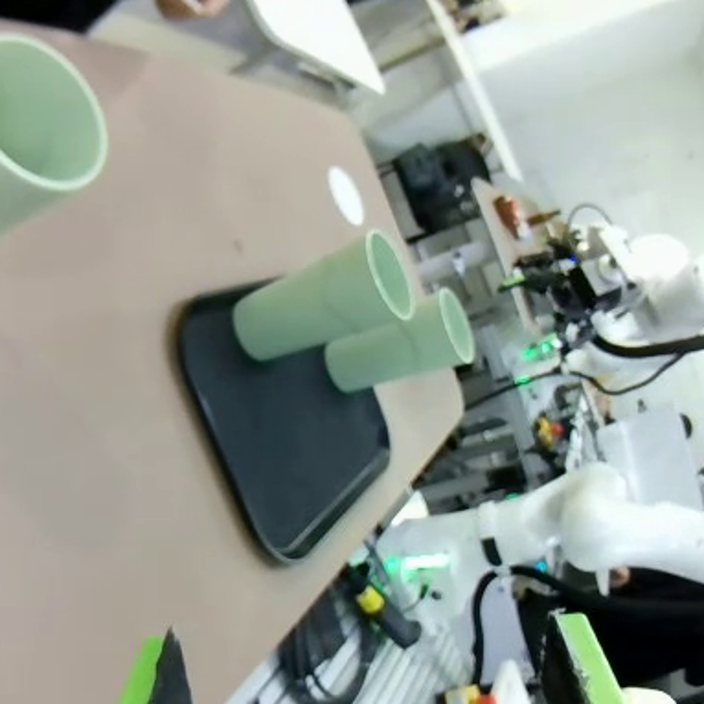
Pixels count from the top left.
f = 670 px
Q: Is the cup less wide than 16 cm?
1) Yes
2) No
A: 1
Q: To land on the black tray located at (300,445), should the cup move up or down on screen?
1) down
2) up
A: 1
